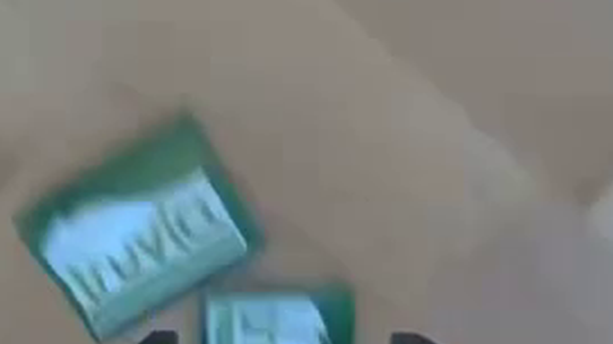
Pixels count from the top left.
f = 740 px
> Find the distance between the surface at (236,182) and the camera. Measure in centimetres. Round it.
18
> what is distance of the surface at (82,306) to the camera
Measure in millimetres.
181
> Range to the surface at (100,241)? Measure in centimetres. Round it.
18
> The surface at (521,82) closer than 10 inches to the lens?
yes
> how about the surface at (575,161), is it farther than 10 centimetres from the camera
yes
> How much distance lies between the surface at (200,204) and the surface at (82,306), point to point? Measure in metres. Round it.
0.04
